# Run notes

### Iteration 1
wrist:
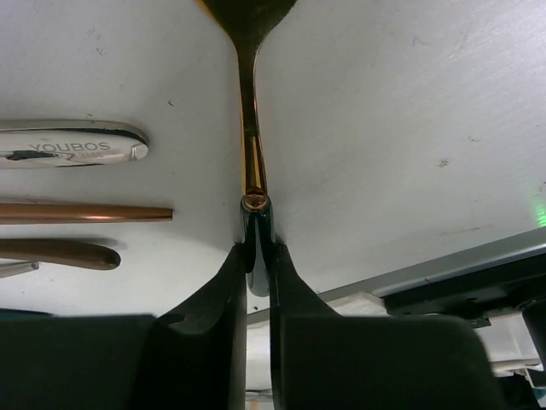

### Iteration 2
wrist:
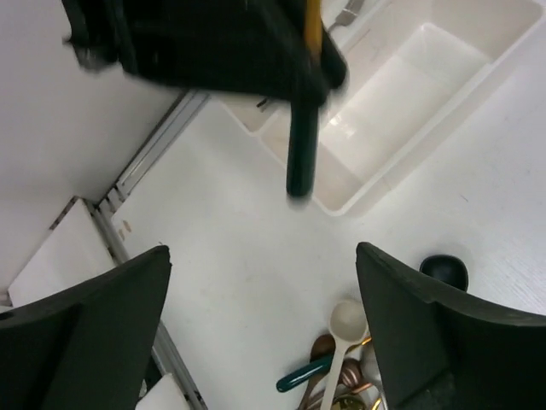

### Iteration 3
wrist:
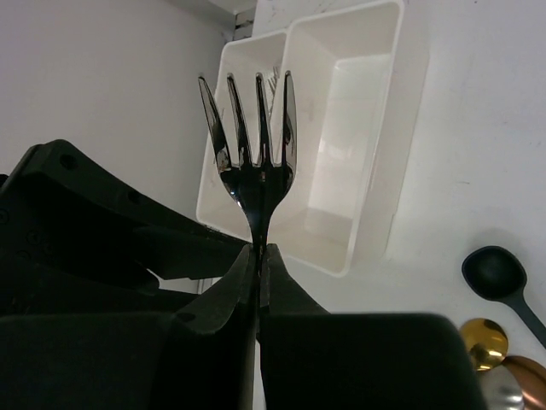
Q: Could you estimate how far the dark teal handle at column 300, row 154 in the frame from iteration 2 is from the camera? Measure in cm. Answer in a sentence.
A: The estimated depth of the dark teal handle at column 300, row 154 in the frame from iteration 2 from the camera is 13.8 centimetres.
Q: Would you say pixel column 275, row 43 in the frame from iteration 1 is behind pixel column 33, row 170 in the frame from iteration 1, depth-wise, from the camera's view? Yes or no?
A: No.
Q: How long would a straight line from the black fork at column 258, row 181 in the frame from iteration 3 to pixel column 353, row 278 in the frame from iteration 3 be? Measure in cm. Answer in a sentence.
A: The black fork at column 258, row 181 in the frame from iteration 3 and pixel column 353, row 278 in the frame from iteration 3 sit about 32.5 centimetres from each other.
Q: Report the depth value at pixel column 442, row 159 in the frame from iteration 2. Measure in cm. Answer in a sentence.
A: Pixel column 442, row 159 in the frame from iteration 2 sits 38.5 centimetres from the camera.
